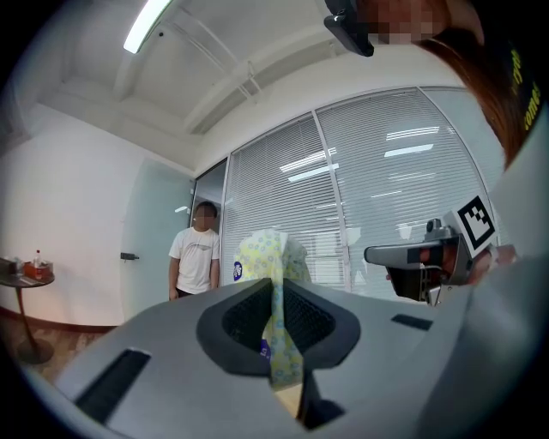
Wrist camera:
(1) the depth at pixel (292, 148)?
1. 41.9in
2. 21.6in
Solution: 1.
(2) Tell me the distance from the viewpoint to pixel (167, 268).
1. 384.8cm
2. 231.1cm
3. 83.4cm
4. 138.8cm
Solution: 4.
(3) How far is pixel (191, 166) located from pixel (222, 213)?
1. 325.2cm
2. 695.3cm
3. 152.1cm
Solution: 3.
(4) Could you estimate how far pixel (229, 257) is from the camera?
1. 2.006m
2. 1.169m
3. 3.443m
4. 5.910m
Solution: 2.
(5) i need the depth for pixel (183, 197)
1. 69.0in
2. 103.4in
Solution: 1.
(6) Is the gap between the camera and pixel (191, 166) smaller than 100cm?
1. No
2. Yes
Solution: 1.
